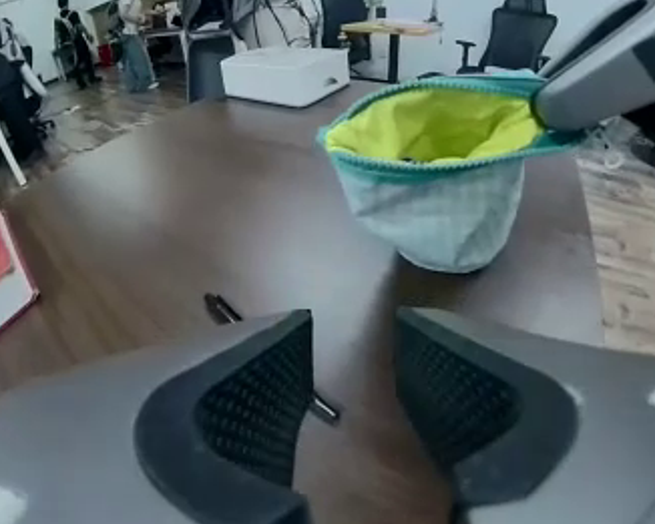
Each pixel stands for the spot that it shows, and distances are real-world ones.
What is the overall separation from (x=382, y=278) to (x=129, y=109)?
3.837 meters

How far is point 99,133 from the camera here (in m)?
2.419

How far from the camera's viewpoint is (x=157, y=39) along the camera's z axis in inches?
134.54

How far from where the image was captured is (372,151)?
149 mm

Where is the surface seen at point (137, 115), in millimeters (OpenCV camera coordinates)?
(-2053, -1405, 2674)

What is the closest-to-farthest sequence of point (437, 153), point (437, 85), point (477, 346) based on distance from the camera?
point (477, 346) < point (437, 85) < point (437, 153)

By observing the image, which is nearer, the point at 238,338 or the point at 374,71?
the point at 238,338

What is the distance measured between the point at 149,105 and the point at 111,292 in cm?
358.2

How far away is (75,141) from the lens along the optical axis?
92.72 inches

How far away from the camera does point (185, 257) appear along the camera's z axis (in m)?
0.308

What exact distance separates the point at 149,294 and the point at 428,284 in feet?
0.840

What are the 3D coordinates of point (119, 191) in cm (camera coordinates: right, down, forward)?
(-31.1, -8.6, 40.1)

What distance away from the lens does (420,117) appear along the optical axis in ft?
0.451

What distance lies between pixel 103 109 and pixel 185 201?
157.54 inches

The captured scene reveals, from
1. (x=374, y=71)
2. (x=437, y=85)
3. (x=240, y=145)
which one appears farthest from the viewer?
(x=374, y=71)

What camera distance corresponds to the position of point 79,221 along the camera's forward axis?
1.176ft

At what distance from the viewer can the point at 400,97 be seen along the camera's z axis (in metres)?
0.131

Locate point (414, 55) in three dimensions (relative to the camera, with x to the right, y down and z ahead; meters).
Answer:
(0.791, -1.841, 2.219)

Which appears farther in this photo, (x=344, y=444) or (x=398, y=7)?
(x=398, y=7)

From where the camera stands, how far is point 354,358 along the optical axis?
0.228m

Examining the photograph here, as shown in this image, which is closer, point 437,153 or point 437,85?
point 437,85

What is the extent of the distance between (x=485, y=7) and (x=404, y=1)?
0.715 m

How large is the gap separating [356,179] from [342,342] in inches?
5.24
